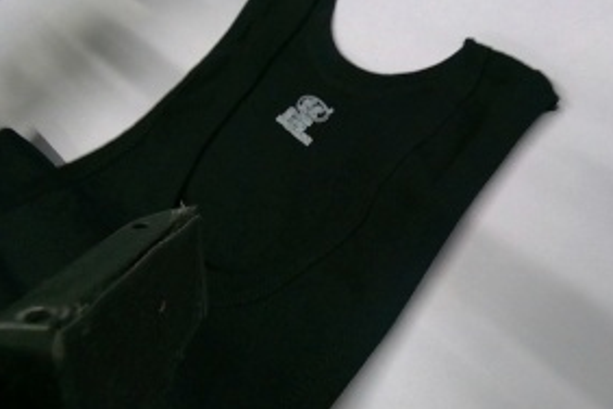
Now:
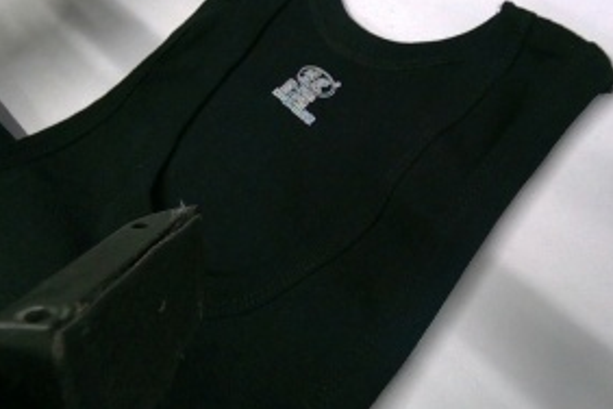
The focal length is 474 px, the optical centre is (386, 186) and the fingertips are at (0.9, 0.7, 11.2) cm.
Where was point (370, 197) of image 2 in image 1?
[357, 203]
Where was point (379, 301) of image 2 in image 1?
[365, 286]
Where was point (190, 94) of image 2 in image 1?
[206, 123]
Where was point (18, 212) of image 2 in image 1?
[62, 228]
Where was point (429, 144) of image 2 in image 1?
[405, 158]
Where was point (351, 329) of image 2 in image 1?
[343, 310]
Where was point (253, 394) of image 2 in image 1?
[263, 366]
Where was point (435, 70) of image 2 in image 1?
[411, 97]
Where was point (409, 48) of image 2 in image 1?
[389, 79]
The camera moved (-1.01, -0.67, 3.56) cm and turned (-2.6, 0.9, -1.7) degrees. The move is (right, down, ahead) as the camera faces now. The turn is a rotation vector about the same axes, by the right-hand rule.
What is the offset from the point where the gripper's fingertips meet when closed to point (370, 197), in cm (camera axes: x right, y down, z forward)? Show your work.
In image 1: (357, 203)
Lens distortion: small
Without the rotation = (357, 203) rotated by (2.6, -0.9, 1.7) degrees = (349, 181)
Parallax in x = 349 - 370 = -21 px
Pixels from centre = 349 - 386 = -37 px
Depth = (focal length * move right - pixels from centre * move ahead) / parallax = (474 * (-1.01) - (-37) * 3.56) / (-21) = (-478.74 - (-131.72)) / (-21) = -347.02 / (-21) = 16.5 cm
Right of the camera = (x - centre x) * depth / focal length = (370 - 386) * 16.5 / 474 = -0.6 cm
Down from the camera = (y - centre y) * depth / focal length = (197 - 186) * 16.5 / 474 = 0.4 cm
Offset = (right, down, depth) - fingertips = (-0.6, 0.4, 16.5) - (0.9, 0.7, 11.2) = (-1.5, -0.3, 5.3) cm
Would closing now pinch that exact spot? no
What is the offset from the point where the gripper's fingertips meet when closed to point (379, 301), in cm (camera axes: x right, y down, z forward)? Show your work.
In image 1: (365, 286)
Lens distortion: small
Without the rotation = (365, 286) rotated by (2.6, -0.9, 1.7) degrees = (355, 263)
Parallax in y = 263 - 301 = -38 px
Pixels from centre = 263 - 186 = 77 px
Depth = (focal length * move down - pixels from centre * move ahead) / parallax = (474 * (-0.67) - 77 * 3.56) / (-38) = (-317.58 - 274.12) / (-38) = -591.7 / (-38) = 15.6 cm
Right of the camera = (x - centre x) * depth / focal length = (379 - 386) * 15.6 / 474 = -0.2 cm
Down from the camera = (y - centre y) * depth / focal length = (301 - 186) * 15.6 / 474 = 3.8 cm
Offset = (right, down, depth) - fingertips = (-0.2, 3.8, 15.6) - (0.9, 0.7, 11.2) = (-1.1, 3.1, 4.4) cm
Would closing now pinch that exact spot? no
